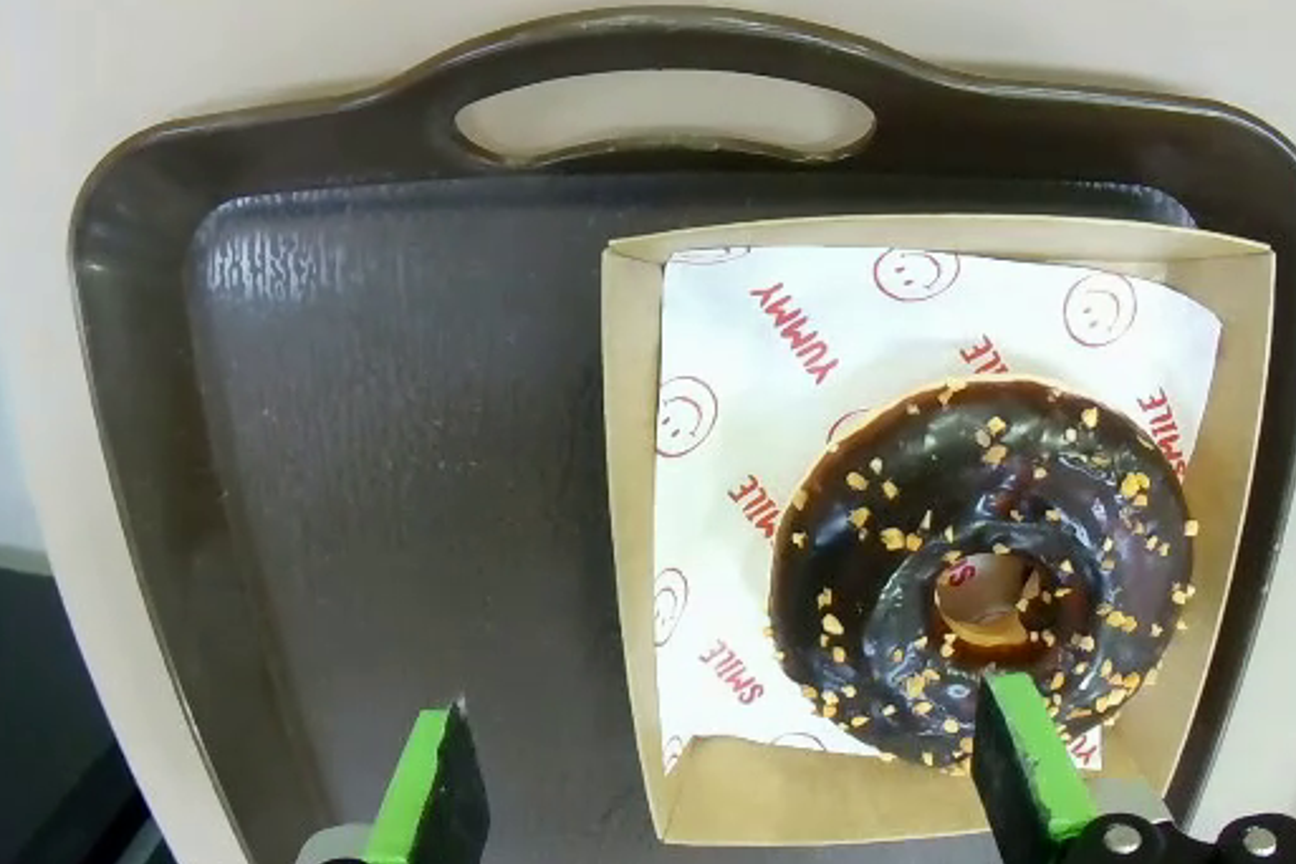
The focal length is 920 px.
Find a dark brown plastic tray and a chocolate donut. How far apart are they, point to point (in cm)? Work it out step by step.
Dark brown plastic tray: at (342, 306), depth: about 20.5 cm
Chocolate donut: at (1014, 483), depth: about 17.4 cm
Offset in the image plane: about 15.5 cm
Depth offset = 20.5 - 17.4 = 3.1 cm
Straight-line distance = sqrt(offset in the image plane^2 + depth offset^2) = sqrt(15.5^2 + 3.1^2) = 15.8 cm
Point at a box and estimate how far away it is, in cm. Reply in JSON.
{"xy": [733, 792], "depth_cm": 21.8}
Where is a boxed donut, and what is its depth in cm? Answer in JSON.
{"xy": [819, 602], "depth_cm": 18.6}
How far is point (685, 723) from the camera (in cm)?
22.7
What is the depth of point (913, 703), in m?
0.191
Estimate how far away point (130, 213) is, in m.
0.179
